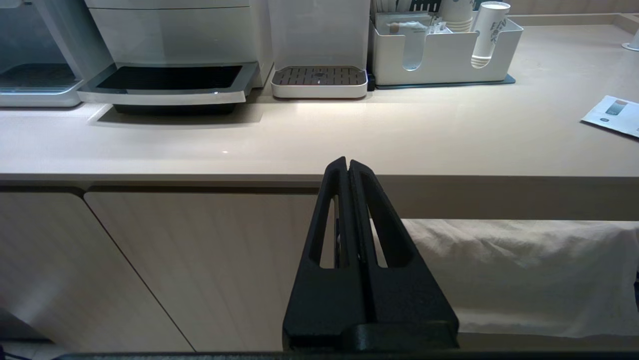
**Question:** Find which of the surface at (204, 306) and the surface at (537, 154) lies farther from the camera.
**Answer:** Probably the surface at (204, 306).

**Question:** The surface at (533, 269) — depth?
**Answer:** I'd estimate 76.1 cm.

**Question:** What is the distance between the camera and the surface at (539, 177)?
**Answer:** Roughly 45.2 cm from the viewpoint.

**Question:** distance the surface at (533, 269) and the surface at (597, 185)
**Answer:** 38.1 cm or so.

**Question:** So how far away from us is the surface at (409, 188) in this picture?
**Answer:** It's about 47.5 cm away.

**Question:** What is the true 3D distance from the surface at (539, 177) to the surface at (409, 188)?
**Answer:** Just about 18.0 cm.

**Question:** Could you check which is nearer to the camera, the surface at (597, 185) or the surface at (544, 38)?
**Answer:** The surface at (597, 185) is nearer the lens.

